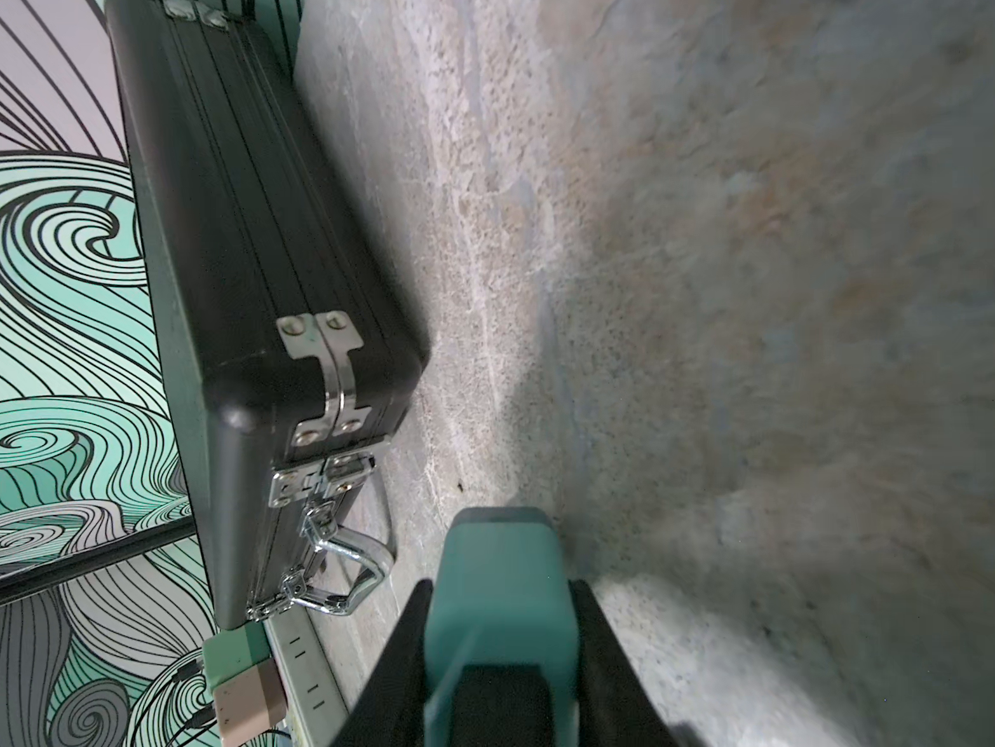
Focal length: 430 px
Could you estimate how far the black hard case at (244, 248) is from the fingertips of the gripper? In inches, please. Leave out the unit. 5
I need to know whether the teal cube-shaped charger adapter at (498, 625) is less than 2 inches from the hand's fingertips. yep
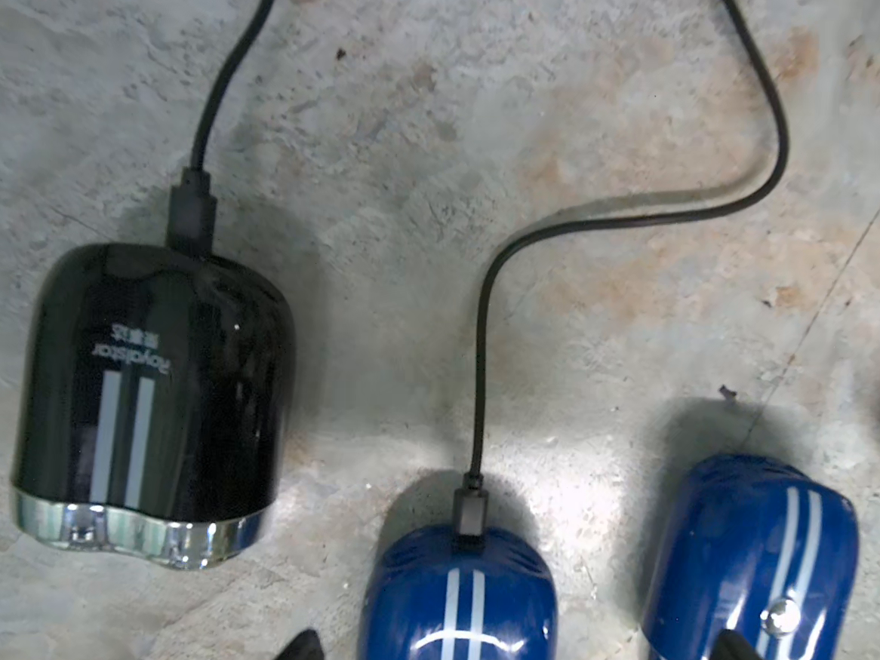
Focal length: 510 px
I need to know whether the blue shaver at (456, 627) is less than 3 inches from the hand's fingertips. yep
